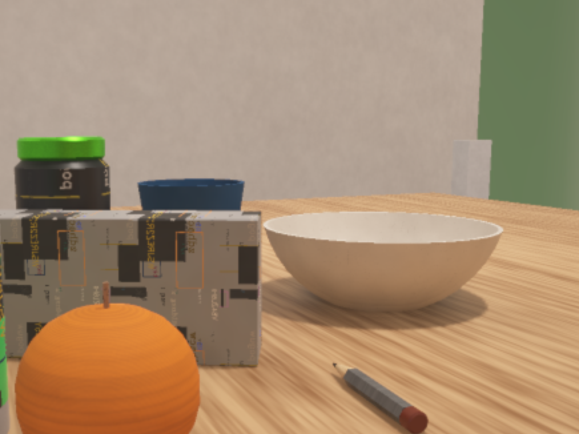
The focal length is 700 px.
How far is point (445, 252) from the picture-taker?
0.491m

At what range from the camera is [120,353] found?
244mm

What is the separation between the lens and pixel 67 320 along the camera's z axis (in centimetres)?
25.8

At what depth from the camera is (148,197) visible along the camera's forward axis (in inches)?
21.85

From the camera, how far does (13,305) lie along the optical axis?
0.402 metres

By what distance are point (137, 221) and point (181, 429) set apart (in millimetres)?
165

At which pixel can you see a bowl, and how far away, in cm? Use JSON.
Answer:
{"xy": [382, 264], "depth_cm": 48.9}

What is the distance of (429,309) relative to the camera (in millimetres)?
548

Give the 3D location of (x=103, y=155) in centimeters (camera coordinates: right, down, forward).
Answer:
(-12.6, -4.2, 46.4)

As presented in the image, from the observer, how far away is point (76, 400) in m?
0.236

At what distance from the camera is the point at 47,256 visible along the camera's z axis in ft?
1.306

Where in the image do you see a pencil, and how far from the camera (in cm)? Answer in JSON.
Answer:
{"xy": [384, 400], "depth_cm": 34.0}

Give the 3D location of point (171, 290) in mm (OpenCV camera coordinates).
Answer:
(-69, 43, 399)

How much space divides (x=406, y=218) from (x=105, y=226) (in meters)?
0.331

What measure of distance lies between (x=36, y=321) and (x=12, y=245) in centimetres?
4.8
